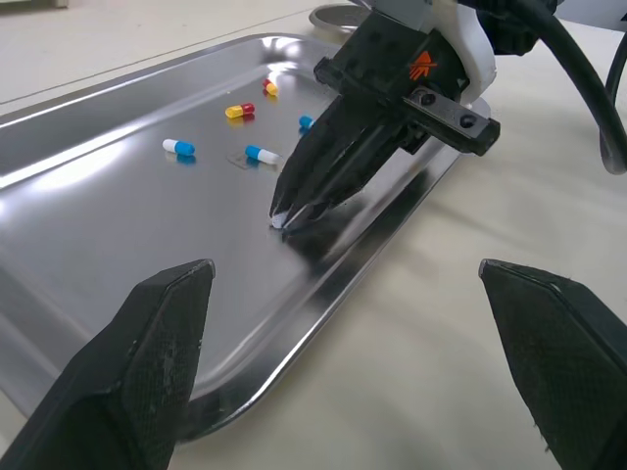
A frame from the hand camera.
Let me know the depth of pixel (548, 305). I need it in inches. 3.0 in
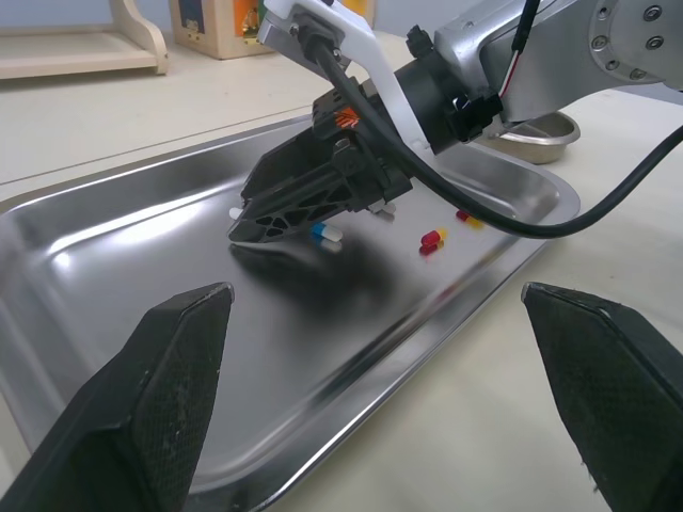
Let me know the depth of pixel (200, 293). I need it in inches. 3.5 in
